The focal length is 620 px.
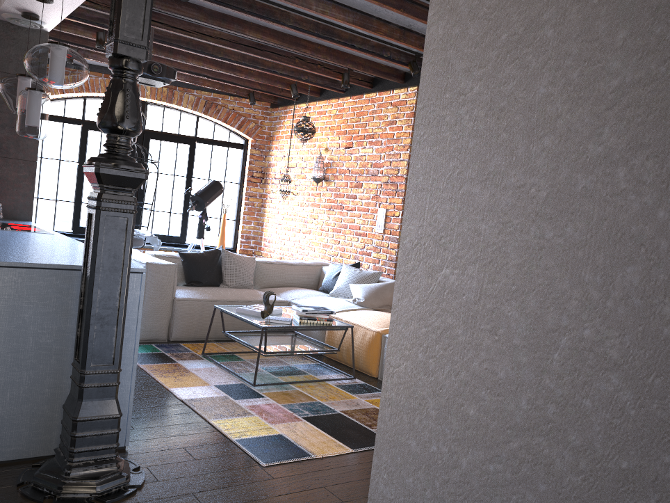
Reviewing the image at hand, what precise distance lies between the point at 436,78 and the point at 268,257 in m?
7.64

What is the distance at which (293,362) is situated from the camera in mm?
4850

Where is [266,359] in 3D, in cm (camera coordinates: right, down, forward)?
(-54, 85, 484)

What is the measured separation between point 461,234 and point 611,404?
0.85 ft

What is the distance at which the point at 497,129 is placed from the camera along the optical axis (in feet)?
2.35

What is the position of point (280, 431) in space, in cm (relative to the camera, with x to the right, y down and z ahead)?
(-29, 96, 328)

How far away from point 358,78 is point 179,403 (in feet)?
13.7

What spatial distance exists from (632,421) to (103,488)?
7.47 feet

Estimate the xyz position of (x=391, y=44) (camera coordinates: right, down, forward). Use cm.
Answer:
(49, -179, 534)

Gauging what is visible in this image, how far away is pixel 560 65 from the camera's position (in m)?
0.65

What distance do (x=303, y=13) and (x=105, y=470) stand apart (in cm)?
367

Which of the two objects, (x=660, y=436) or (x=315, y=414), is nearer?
(x=660, y=436)

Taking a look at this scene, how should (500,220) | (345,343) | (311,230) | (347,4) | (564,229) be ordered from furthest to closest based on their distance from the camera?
(311,230) → (345,343) → (347,4) → (500,220) → (564,229)

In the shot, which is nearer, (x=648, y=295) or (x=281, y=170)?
(x=648, y=295)

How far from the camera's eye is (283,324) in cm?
421

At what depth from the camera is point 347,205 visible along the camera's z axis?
699 centimetres

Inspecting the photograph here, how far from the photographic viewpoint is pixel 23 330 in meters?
2.54

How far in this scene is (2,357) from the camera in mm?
2504

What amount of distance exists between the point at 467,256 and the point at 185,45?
581 cm

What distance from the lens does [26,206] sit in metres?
5.17

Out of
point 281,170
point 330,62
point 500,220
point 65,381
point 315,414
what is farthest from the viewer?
point 281,170

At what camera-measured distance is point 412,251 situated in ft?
2.69

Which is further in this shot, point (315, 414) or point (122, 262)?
point (315, 414)
